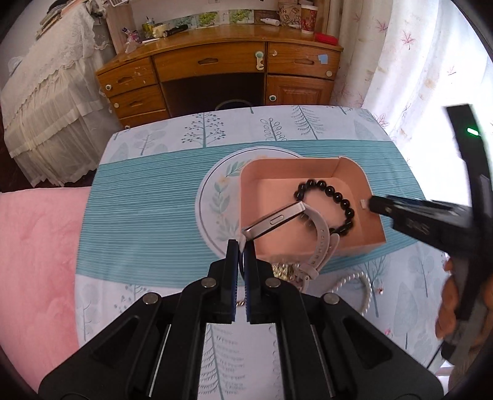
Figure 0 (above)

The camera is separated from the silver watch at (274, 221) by 121 mm.
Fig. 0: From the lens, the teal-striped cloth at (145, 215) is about 253 mm away.
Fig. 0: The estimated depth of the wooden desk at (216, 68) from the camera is 686 mm.
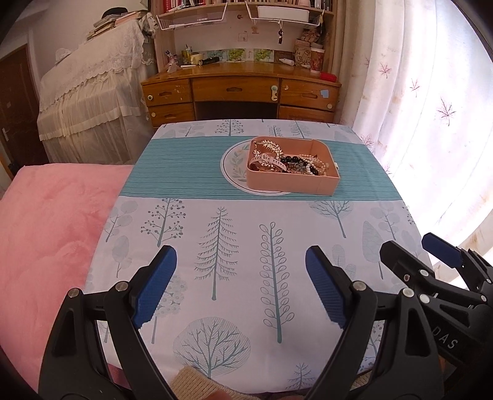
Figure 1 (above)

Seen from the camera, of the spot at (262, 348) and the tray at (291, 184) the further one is the tray at (291, 184).
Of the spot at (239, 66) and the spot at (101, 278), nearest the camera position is the spot at (101, 278).
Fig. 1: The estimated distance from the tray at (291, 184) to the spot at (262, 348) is 273 mm.
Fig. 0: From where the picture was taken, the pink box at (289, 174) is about 263 mm away.
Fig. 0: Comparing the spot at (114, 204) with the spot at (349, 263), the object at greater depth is the spot at (114, 204).
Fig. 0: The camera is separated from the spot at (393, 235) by 218 mm.
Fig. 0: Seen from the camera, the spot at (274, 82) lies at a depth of 742 mm.
